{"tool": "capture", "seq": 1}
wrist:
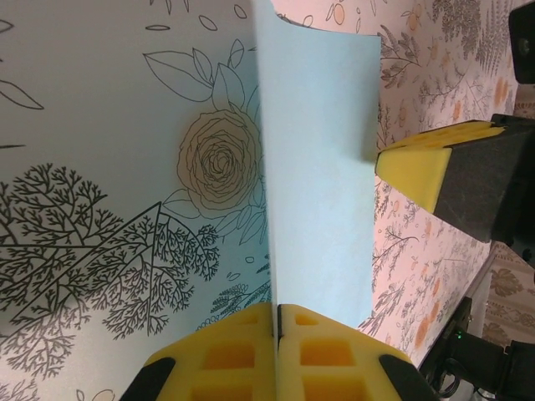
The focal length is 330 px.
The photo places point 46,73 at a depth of 8.0 centimeters.
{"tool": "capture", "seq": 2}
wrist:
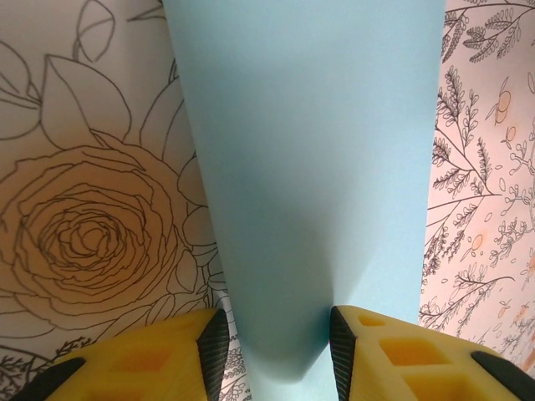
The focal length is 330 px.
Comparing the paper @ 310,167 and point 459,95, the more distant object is point 459,95.
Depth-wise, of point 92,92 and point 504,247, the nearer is point 92,92.
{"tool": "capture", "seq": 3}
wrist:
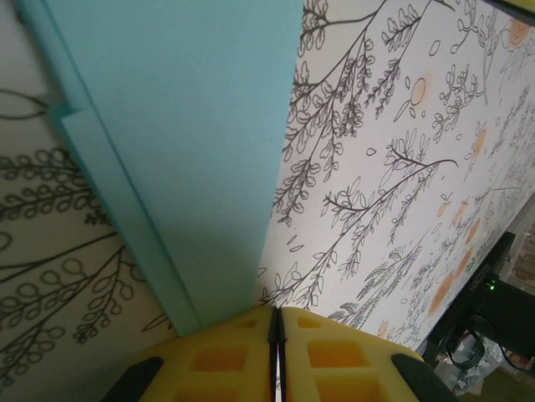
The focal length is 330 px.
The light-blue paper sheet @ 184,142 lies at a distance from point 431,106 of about 10.0 centimeters.
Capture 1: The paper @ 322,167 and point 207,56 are 8.4 centimeters apart.
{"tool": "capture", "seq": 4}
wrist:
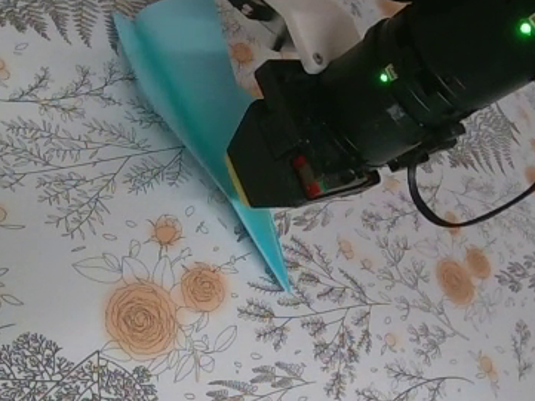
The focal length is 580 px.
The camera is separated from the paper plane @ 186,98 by 36.5 centimeters.
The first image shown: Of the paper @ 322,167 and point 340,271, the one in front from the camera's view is the paper @ 322,167.
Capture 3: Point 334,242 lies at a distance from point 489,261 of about 34.4 centimeters.
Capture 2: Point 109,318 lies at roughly 7.6 centimeters from the camera.
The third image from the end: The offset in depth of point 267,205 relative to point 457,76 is -3.5 centimeters.
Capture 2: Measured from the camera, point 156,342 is 7.0 centimeters away.
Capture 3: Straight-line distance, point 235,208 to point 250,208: 0.4 centimeters.
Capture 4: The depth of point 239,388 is 30.9 centimeters.
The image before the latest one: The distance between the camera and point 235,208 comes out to 6.8 centimeters.
